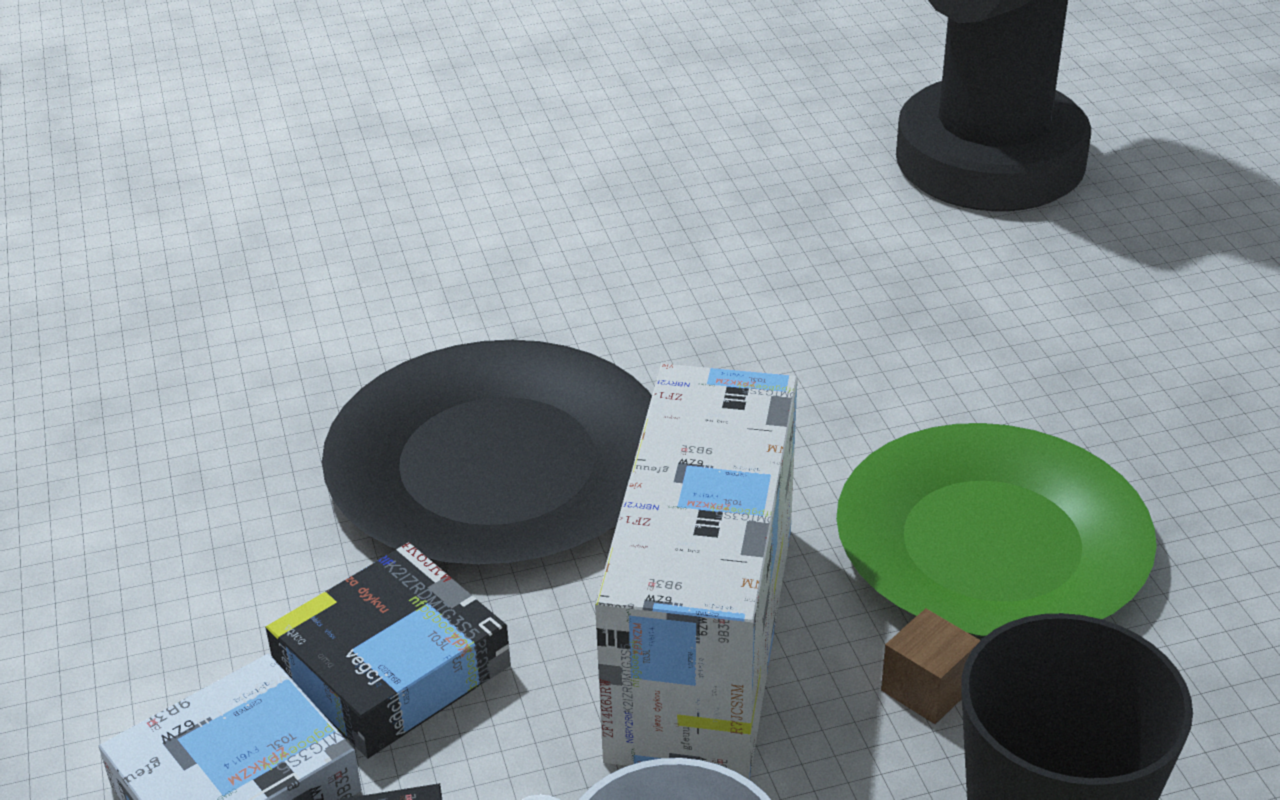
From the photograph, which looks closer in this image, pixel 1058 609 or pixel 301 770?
pixel 301 770

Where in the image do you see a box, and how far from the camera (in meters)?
(697, 569), 0.782 meters

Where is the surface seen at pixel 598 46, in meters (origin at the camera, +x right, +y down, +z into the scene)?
(-0.031, -0.265, 1.367)

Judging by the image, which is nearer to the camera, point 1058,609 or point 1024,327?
point 1058,609

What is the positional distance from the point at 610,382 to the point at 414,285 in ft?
0.56

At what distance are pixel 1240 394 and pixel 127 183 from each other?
0.73 meters

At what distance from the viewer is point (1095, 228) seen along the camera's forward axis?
3.818ft

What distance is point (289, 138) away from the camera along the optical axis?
1.27 m

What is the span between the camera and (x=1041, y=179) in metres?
1.17

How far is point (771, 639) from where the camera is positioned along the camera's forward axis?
87.8 cm

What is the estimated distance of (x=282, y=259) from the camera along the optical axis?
45.47 inches

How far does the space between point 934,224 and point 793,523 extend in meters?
0.30

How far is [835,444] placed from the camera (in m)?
1.00

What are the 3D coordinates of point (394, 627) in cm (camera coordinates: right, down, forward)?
(-11.6, 10.7, 86.0)

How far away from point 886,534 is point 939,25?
22.80 inches

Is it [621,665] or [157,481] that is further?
[157,481]

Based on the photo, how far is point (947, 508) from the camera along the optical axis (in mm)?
955

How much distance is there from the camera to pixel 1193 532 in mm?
943
